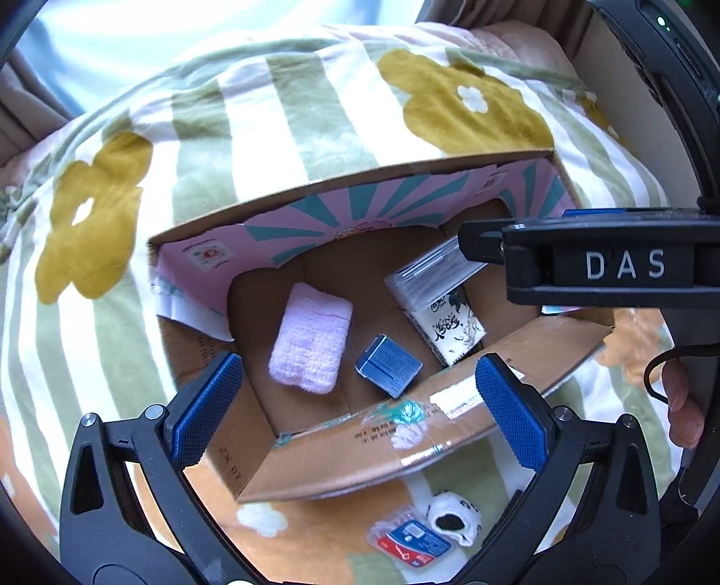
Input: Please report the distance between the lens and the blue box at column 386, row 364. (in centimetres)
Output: Around 20 cm.
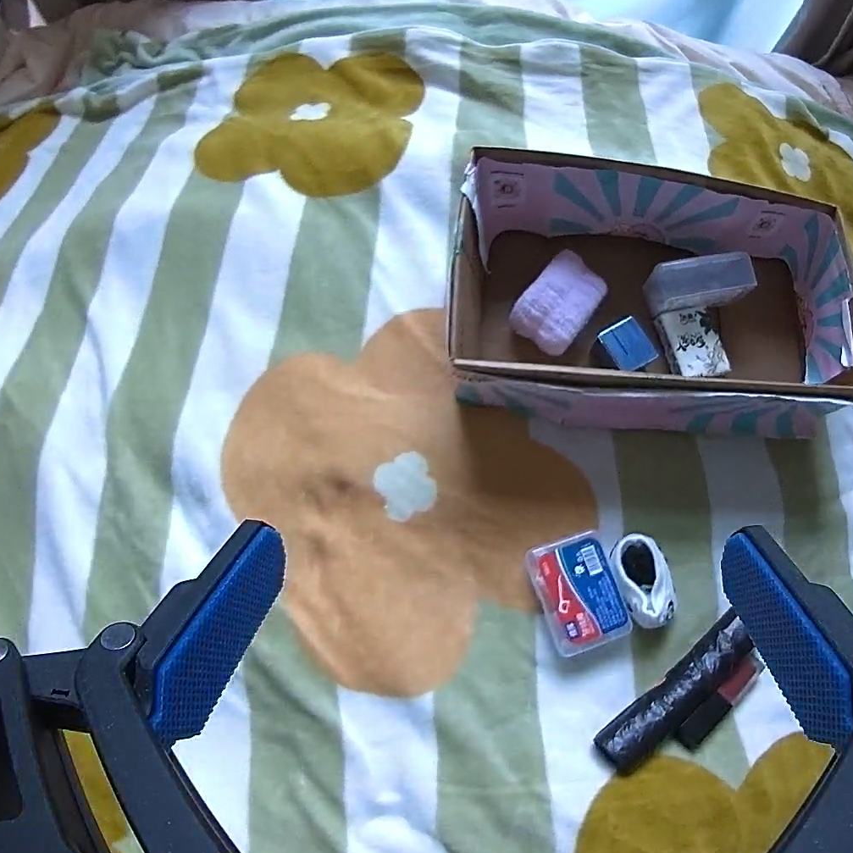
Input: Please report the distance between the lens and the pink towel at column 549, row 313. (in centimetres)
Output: Around 40 cm.
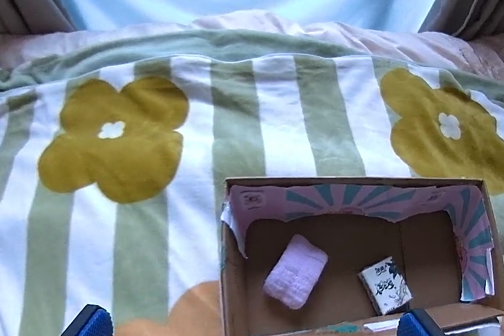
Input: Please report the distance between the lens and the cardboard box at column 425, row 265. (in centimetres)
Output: Around 42 cm.
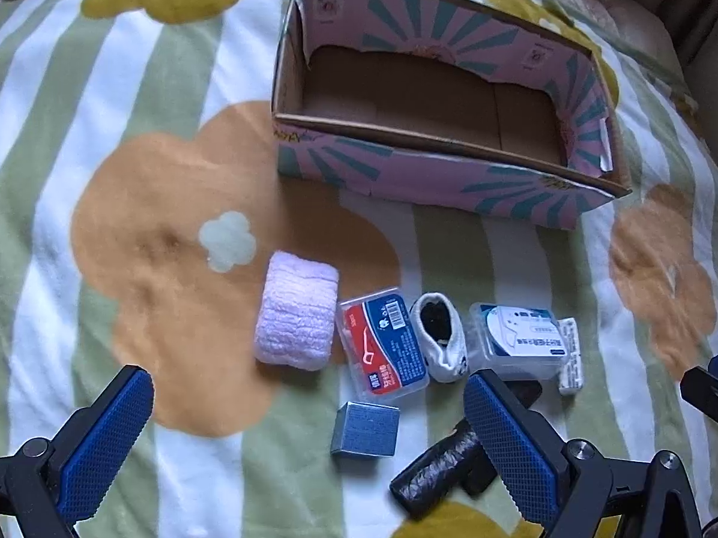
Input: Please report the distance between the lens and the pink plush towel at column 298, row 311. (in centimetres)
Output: Around 24 cm.
